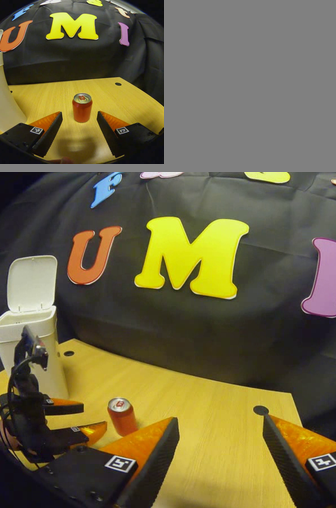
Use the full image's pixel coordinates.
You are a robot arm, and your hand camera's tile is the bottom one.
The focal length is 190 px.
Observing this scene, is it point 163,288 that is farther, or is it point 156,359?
point 156,359

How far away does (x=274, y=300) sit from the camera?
442 mm

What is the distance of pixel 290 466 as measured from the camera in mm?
57

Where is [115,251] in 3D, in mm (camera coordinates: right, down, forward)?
(-228, -373, 596)

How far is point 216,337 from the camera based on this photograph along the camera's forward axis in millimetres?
560

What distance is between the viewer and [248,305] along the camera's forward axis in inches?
18.84

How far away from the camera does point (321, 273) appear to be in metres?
0.35

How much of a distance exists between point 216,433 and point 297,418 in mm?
284

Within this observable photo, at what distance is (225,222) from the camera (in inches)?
16.78

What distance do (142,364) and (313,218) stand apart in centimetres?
89.5

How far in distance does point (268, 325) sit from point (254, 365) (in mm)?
175

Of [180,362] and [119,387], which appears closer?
[119,387]

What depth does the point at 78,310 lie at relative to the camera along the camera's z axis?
29.53 inches

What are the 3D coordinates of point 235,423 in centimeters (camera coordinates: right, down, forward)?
(17.6, 27.7, 43.8)

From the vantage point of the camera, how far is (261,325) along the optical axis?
488 mm

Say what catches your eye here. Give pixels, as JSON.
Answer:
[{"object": "lid", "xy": [31, 283]}]

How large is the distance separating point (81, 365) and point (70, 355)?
0.13m
